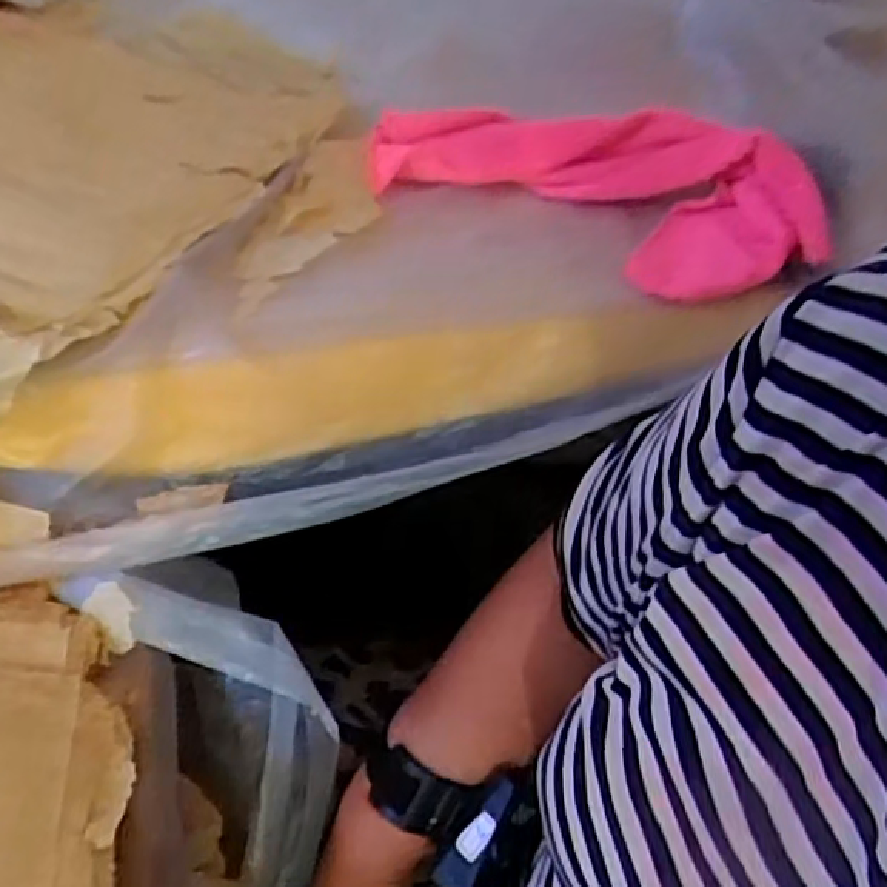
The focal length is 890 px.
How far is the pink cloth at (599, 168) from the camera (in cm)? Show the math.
Opposite edges: (371, 138), (832, 243)
Physical span ~ 32.4 cm
Span in the image = sqrt((832 - 371)**2 + (243 - 138)**2) = 473 px
Depth = focal length * physical span / span in the image = 890 * 32.4 / 473 = 61.0 cm
